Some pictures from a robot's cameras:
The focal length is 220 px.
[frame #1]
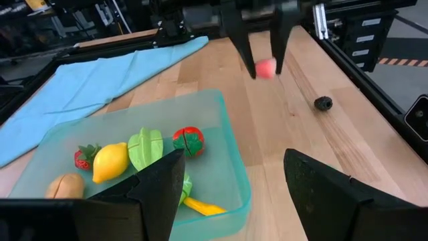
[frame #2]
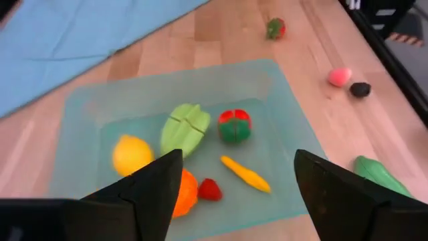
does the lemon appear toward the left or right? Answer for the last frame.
left
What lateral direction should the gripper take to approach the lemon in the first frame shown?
left
